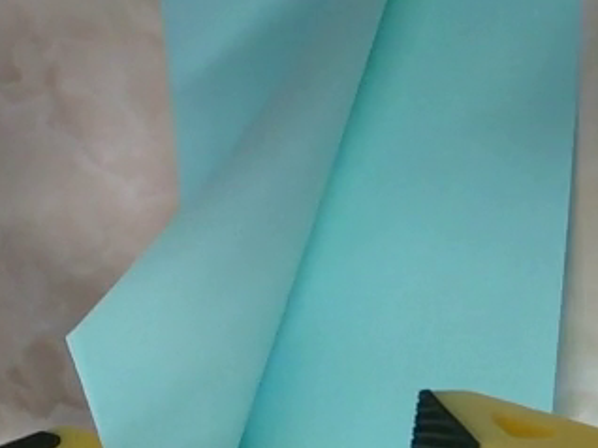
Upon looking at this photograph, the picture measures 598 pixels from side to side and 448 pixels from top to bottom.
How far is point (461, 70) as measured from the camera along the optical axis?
0.137 metres

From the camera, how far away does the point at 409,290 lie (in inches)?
6.20

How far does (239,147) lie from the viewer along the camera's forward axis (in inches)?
6.39

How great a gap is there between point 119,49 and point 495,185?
0.334ft

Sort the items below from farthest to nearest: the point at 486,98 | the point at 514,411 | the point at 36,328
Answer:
the point at 36,328 → the point at 486,98 → the point at 514,411

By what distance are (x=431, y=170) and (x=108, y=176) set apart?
9.8 centimetres

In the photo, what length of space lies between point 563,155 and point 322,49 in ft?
0.155

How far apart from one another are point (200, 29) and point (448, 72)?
0.201 ft

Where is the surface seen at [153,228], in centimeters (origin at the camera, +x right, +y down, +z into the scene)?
(-4.0, 0.1, 20.0)

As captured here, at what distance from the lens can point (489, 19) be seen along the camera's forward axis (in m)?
0.131

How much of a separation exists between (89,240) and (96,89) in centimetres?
4.8

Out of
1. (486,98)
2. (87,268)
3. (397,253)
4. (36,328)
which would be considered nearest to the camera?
(486,98)

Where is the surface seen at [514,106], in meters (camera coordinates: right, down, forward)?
(0.037, -0.021, 0.134)

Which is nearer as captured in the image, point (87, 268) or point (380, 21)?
point (380, 21)

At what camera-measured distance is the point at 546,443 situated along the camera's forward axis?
8.1cm

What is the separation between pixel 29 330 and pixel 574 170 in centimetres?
19.2

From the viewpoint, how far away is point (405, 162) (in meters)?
0.148

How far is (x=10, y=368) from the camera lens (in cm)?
27.0

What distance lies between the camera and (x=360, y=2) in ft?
0.451

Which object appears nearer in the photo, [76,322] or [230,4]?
[230,4]

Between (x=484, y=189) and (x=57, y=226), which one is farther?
(x=57, y=226)

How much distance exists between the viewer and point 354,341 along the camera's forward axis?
0.169m

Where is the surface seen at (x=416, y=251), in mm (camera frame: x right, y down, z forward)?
(23, 5, 154)
